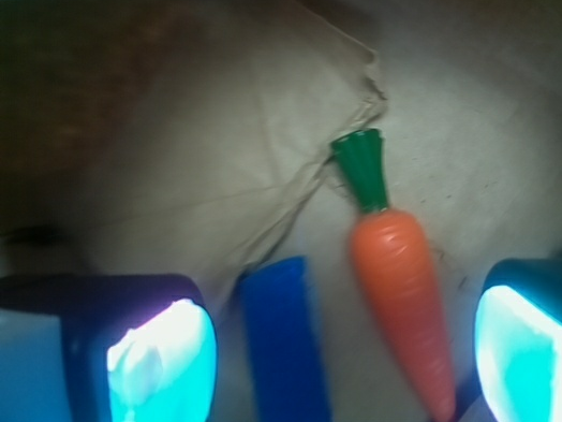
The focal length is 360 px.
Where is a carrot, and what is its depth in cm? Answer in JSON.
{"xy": [389, 247], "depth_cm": 13.2}
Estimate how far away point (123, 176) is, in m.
0.16
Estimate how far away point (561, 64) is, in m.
0.13
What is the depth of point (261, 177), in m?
0.16
